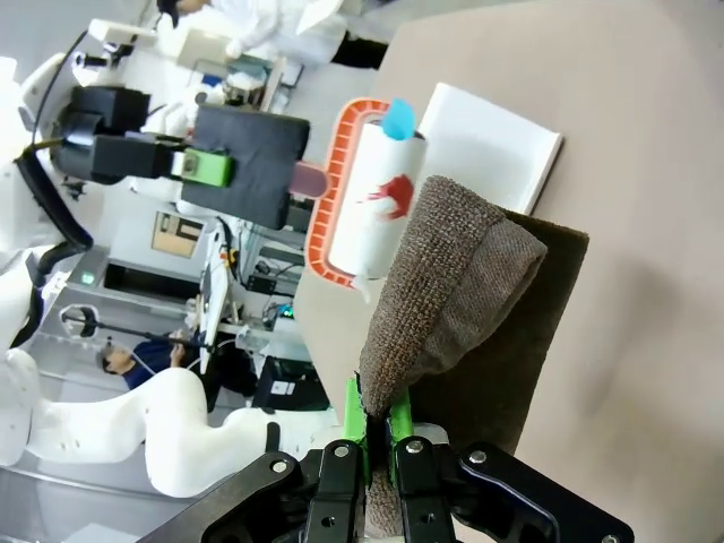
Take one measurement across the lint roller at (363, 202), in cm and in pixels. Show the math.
True size ≈ 13.6 cm
Edge pixels: (342, 286), (389, 104)
Apparent size = √((389 - 342)² + (286 - 104)²) = 188 px
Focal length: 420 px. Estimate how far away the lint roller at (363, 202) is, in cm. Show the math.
Depth = focal length × true size / apparent size = 420 × 13.6 / 188 = 30.4 cm
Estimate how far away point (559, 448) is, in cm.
25.9
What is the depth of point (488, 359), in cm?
15.1
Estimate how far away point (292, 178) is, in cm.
28.9
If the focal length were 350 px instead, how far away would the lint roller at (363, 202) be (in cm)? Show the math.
Depth = focal length × true size / apparent size = 350 × 13.6 / 188 = 25.3 cm
